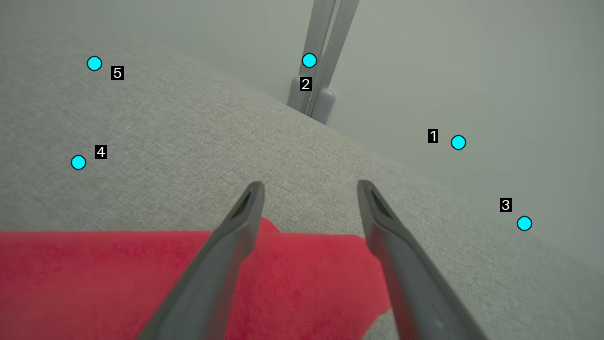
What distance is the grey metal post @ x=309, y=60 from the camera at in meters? 0.501
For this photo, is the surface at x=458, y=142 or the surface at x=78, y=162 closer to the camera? surface at x=78, y=162
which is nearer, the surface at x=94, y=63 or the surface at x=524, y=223 surface at x=94, y=63
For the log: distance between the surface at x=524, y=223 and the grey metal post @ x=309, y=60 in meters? 0.628
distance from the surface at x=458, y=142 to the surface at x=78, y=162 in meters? 0.585
